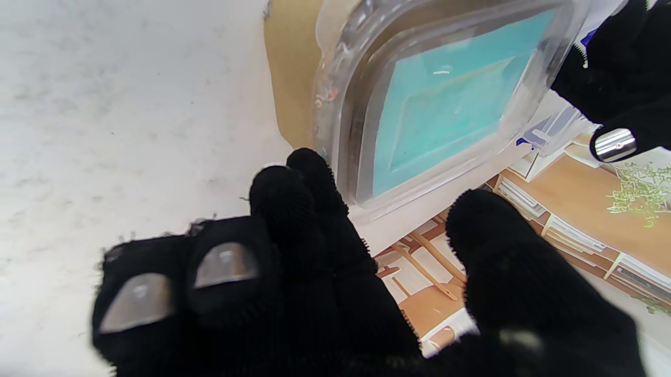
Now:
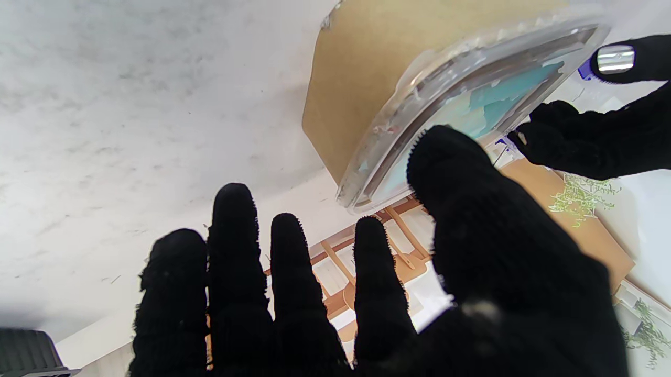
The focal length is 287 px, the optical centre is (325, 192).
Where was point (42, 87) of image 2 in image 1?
out of view
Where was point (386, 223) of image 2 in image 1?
[416, 251]
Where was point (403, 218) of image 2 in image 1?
[435, 244]
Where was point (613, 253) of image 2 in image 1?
out of view
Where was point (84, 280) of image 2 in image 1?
[56, 337]
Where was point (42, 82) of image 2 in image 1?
out of view
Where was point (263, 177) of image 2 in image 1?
[233, 204]
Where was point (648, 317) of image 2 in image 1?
out of view
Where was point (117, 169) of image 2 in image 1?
[47, 204]
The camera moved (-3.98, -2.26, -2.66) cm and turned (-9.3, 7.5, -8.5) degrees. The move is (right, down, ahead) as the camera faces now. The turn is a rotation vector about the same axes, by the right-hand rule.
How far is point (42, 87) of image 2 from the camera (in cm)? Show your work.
Same point in image 1: out of view, so can't triangulate
Estimated depth: about 9.2 cm
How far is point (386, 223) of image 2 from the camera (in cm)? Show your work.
Same point in image 1: (416, 251)
Lens distortion: small
Corrected for the turn = (416, 251) rotated by (9.3, -7.5, 8.5) degrees = (369, 212)
Shift in x = 369 - 386 = -17 px
Pixels from centre = 369 - 325 = 44 px
Depth = (focal length * move right - pixels from centre * move ahead) / shift = (287 * (-3.98) - 44 * (-2.66)) / (-17) = (-1142.26 - (-117.04)) / (-17) = -1025.22 / (-17) = 60.3 cm
